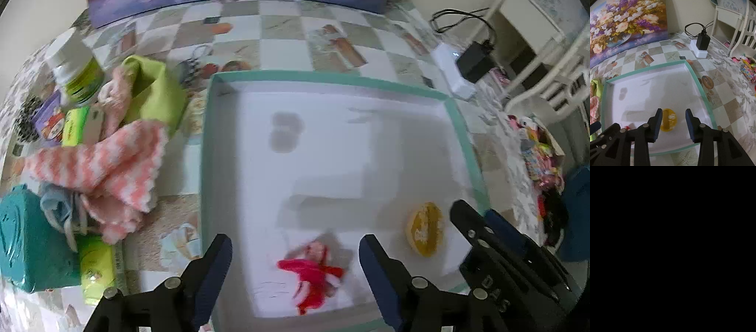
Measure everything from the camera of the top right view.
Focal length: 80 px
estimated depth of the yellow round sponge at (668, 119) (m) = 0.16
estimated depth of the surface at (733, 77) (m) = 0.26
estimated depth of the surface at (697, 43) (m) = 0.29
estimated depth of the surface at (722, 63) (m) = 0.30
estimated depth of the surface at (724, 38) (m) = 0.53
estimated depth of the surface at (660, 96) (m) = 0.21
